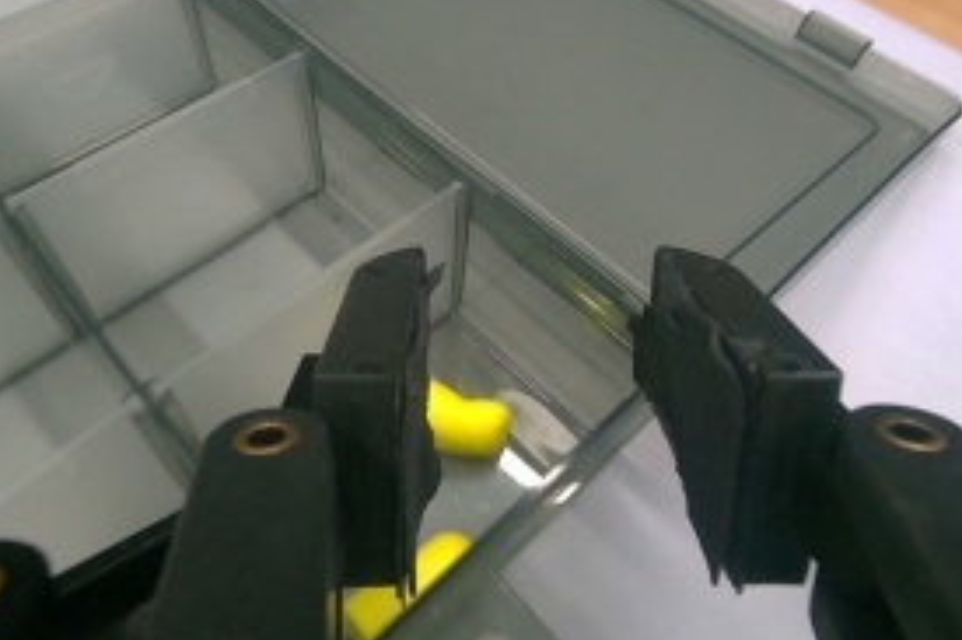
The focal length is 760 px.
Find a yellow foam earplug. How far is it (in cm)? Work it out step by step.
Pixel: (467, 421)
Endpoints: (454, 452), (472, 399)
Span in pixels = sqrt((472 - 454)**2 + (452 - 399)**2) = 56 px
Physical span ~ 1.0 cm
Distance = focal length * physical span / span in pixels = 760 * 1.0 / 56 = 13.6 cm
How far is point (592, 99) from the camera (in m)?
0.207
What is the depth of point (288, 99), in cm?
16.0
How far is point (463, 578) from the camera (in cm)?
9.8
